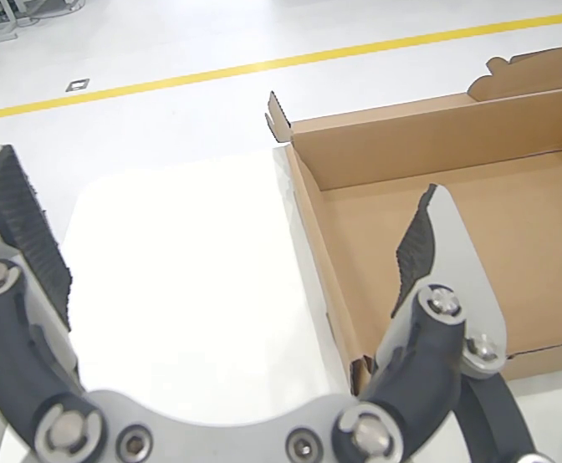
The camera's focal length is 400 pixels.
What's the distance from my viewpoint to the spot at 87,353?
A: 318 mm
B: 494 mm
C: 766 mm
A
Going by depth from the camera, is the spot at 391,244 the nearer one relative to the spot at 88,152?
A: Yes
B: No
A
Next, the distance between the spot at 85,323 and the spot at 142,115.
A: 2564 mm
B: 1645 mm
B
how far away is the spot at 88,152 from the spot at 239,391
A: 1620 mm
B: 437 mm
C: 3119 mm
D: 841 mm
A
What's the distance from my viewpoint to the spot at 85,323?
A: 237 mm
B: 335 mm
B
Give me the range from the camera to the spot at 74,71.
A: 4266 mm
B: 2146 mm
B
